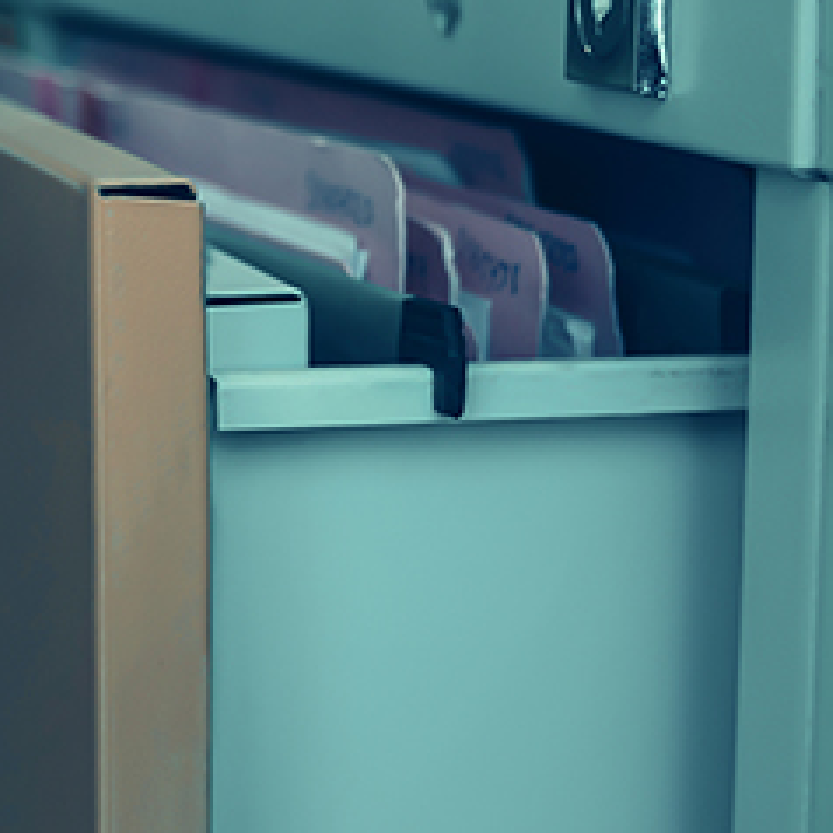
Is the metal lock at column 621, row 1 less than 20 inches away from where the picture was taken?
No.
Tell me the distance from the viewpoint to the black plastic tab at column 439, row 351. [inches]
Around 24.7 inches.
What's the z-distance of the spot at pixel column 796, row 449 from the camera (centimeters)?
Estimated at 61.1 centimeters.
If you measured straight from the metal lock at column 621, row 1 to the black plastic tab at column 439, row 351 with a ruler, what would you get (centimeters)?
My estimate is 8.2 centimeters.
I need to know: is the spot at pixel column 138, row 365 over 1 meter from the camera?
No.
